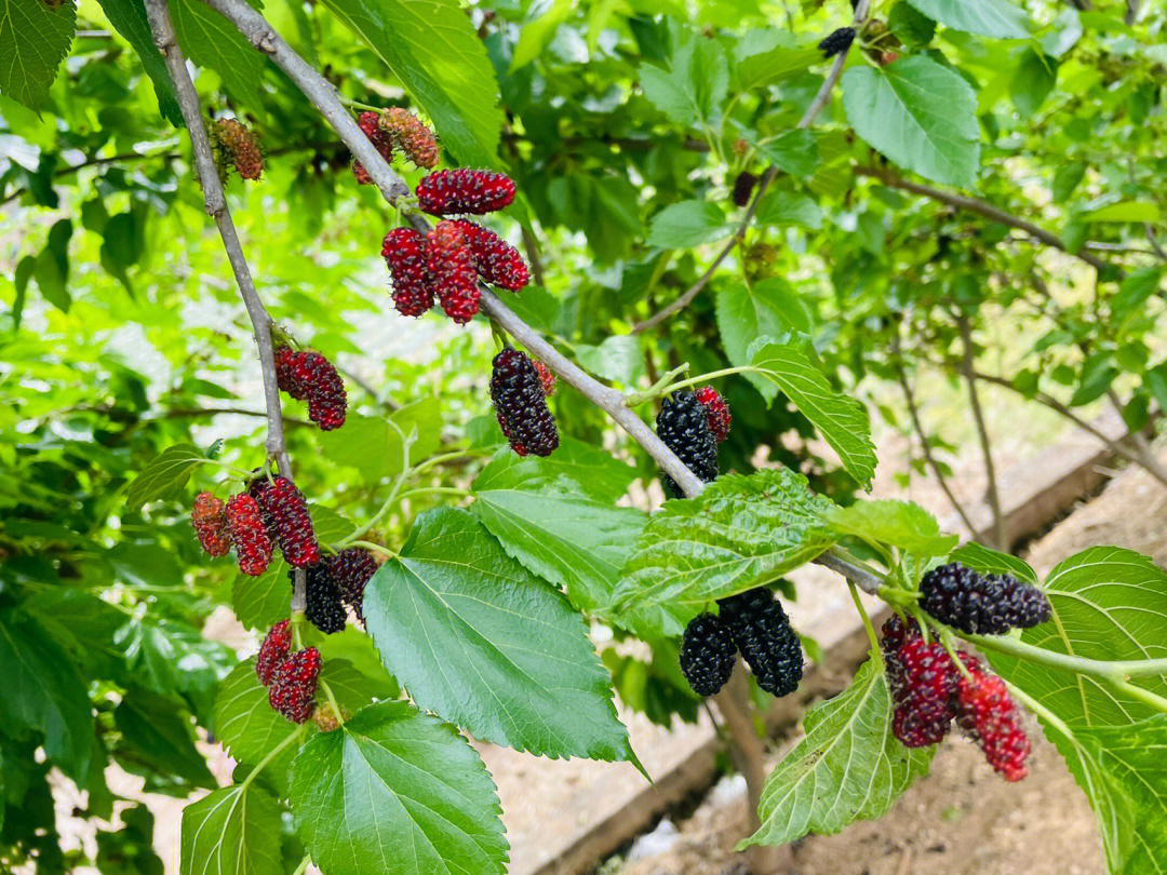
[request] Please identify which of the green leaf near (491, 643) and the thin twig near (978, 209) is nearest the camera.
[reply] the green leaf
[request] i need the depth for the green stem near (866, 623)
Report lengths in centimetres.
[reply] 26.6 cm
[request] Find the true width of the black mulberry near (688, 436). Report lengths in centimetres.
[reply] 1.1 cm
[request] Looking at this photo, what's the depth of the cluster of mulberries near (950, 699) (centimetres)?
[reply] 24.8 cm
[request] Work out how long the cluster of mulberries near (950, 699) is. Report lengths in centimetres.
[reply] 3.8 cm
